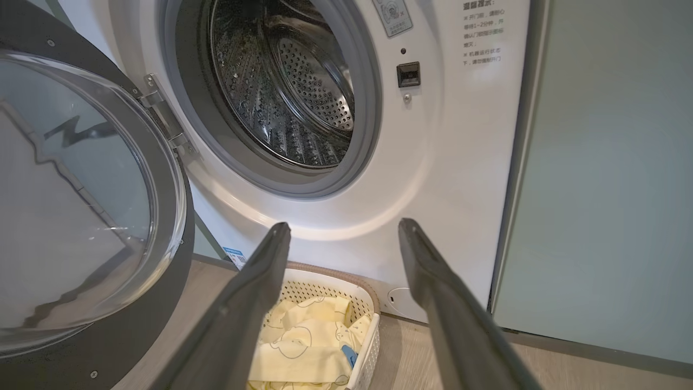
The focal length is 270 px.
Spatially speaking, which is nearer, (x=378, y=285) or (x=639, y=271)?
(x=639, y=271)

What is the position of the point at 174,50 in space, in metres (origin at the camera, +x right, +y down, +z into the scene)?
(-0.228, -0.196, 0.343)

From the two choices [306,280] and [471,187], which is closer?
[471,187]

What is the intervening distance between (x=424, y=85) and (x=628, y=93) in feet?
0.49

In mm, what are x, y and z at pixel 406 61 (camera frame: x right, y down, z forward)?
(57, -125, 242)

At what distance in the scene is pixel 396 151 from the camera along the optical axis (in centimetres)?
30.8

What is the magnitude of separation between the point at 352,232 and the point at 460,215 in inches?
6.62

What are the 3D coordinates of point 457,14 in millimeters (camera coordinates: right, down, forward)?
(84, -136, 192)

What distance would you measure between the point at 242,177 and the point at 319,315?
0.29 m

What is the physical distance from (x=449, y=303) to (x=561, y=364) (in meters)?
0.55

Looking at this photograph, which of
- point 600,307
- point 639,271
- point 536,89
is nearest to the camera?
point 536,89

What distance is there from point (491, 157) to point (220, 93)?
415 millimetres

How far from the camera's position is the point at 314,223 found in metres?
0.46

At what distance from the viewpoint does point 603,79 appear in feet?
0.59

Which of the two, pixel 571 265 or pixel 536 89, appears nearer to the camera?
pixel 536 89

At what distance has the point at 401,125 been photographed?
0.935ft

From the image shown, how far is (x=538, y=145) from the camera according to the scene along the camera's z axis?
0.746ft

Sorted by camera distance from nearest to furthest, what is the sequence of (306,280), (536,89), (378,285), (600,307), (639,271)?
(536,89) < (639,271) < (600,307) < (378,285) < (306,280)

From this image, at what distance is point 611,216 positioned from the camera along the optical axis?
0.24 m

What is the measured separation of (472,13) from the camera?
188 millimetres

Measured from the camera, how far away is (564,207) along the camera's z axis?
0.25m

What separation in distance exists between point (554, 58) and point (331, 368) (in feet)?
1.52

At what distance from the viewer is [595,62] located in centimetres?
17.6
